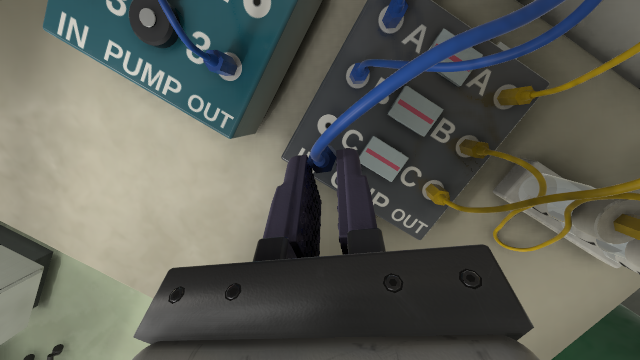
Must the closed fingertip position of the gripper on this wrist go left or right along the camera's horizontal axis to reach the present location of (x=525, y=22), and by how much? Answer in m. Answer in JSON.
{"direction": "right", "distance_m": 0.045}

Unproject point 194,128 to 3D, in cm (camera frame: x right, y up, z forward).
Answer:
(-14.2, 5.8, 26.3)

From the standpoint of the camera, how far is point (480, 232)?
10.77 inches

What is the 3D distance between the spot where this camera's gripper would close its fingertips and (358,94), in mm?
113

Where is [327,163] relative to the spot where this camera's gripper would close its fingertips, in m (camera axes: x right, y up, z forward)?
(-0.001, 0.007, -0.018)

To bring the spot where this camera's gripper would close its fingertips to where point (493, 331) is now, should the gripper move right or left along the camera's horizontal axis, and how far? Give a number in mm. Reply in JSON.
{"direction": "right", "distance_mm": 31}

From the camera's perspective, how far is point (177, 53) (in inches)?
7.18

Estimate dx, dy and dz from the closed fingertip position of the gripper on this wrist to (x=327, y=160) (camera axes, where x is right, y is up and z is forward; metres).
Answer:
(-0.001, 0.009, -0.020)

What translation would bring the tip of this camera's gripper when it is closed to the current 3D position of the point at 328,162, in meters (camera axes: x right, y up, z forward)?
(0.000, 0.008, -0.017)

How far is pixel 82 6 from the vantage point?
0.584ft

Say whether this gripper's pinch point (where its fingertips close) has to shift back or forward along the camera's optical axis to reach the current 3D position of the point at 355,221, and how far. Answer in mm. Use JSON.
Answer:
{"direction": "back", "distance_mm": 50}

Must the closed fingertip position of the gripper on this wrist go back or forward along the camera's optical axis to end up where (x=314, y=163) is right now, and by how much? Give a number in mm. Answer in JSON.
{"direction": "back", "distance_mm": 23}

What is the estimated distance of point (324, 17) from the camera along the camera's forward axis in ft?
0.742

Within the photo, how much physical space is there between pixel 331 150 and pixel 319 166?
11 mm

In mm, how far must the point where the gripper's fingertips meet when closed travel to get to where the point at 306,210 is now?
36

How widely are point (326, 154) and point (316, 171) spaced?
0.034 feet

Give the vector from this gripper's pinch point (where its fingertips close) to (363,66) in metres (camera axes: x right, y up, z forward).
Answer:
(0.025, 0.075, 0.024)

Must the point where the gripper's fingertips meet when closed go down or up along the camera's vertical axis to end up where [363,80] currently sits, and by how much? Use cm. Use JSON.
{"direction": "up", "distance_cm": 7.9}

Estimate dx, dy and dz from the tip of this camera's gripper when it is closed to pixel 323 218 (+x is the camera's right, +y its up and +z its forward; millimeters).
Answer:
(0, -47, 151)
